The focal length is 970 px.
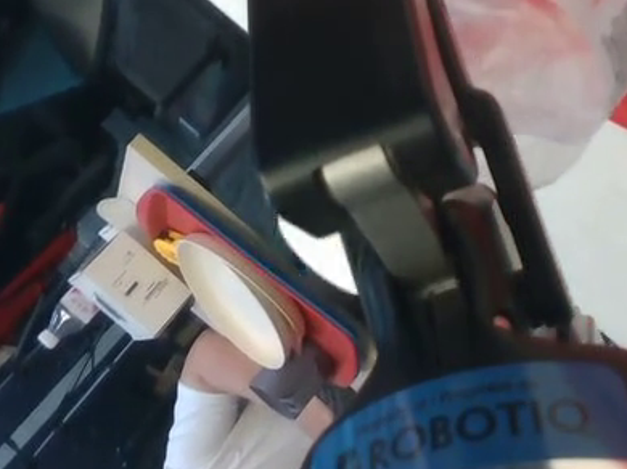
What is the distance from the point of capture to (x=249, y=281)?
50.05 inches

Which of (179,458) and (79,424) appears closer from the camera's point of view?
(179,458)

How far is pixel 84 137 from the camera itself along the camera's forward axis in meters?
2.882

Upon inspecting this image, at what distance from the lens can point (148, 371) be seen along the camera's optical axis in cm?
477.7

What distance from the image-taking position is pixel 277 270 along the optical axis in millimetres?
1262

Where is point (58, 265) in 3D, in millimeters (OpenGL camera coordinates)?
(-758, -93, -2933)

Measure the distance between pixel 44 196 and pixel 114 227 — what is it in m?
1.395

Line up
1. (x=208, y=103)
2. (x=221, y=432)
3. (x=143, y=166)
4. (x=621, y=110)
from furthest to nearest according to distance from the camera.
(x=221, y=432), (x=208, y=103), (x=143, y=166), (x=621, y=110)

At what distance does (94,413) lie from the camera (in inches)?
183.56

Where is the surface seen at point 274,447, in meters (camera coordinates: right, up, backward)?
(-0.077, -0.416, -1.922)

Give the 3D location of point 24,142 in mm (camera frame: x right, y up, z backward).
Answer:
(-802, 257, -2737)

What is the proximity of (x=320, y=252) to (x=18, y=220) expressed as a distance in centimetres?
263.3

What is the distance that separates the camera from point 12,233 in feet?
8.968

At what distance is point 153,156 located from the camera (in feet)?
4.284

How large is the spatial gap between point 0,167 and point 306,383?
63.37 inches

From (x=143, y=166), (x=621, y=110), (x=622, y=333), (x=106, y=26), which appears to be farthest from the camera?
(x=106, y=26)

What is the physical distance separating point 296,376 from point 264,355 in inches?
2.65

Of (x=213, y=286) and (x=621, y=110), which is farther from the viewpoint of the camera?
(x=213, y=286)

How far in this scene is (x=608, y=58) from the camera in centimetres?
23.5

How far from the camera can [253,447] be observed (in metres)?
1.929

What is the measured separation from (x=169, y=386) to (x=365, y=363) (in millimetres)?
3626

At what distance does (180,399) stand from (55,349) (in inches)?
111.33

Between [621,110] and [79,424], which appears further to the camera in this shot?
[79,424]
